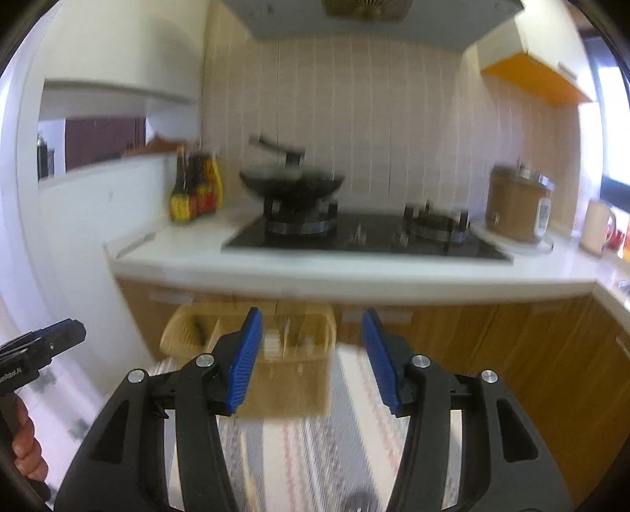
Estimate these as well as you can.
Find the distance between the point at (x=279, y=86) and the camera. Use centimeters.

79.5 cm

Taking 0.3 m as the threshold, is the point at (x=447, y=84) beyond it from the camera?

yes

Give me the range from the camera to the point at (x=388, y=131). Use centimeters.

82.7 cm

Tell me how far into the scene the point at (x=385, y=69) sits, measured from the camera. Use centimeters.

71.9 cm

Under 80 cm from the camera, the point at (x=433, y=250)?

yes

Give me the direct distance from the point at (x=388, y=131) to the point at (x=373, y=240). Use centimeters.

53.1 cm

